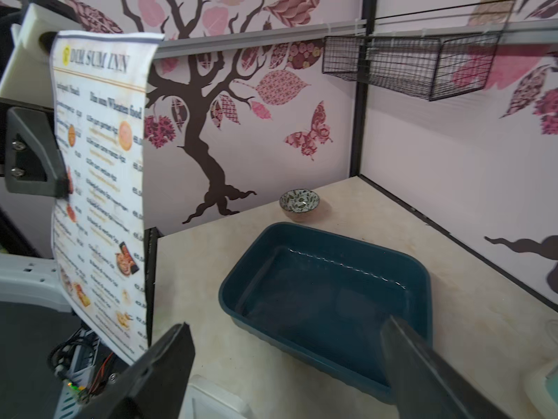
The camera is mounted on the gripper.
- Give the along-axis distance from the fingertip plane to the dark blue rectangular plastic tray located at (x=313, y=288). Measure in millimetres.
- ~308 mm
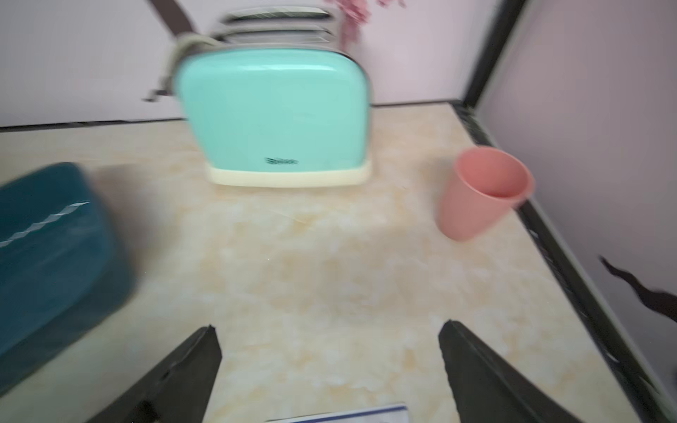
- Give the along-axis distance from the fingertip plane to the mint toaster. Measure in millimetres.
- ~248 mm
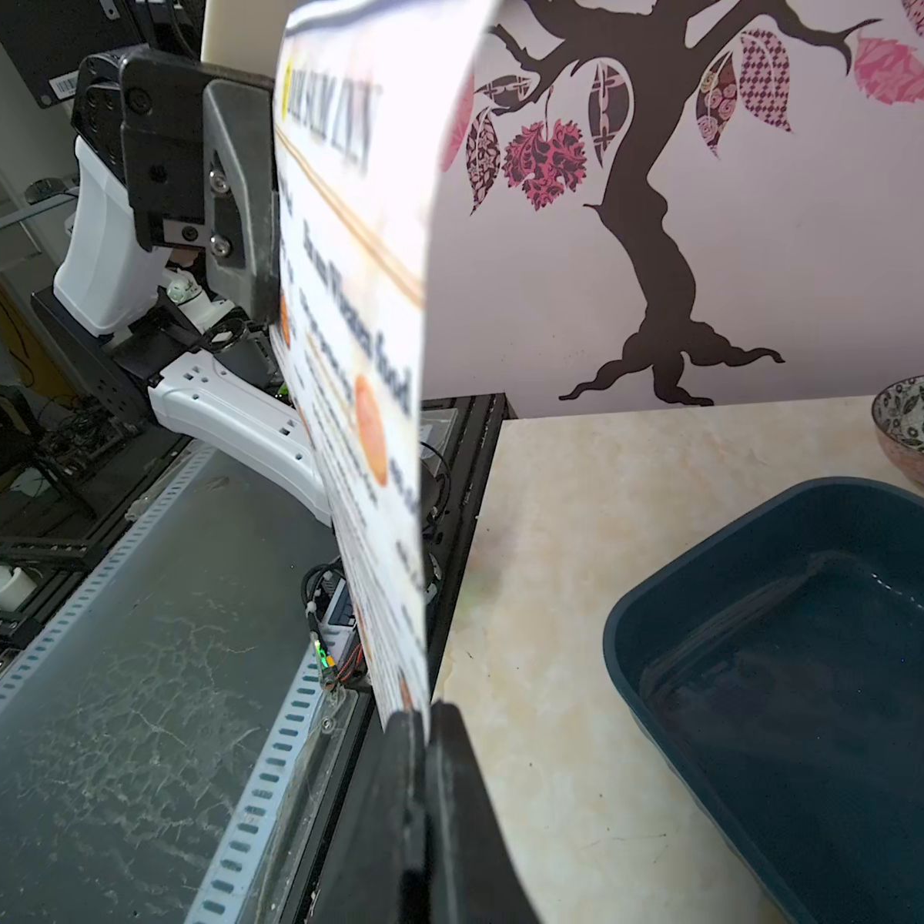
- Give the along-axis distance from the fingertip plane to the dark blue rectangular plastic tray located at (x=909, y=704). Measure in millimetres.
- ~160 mm
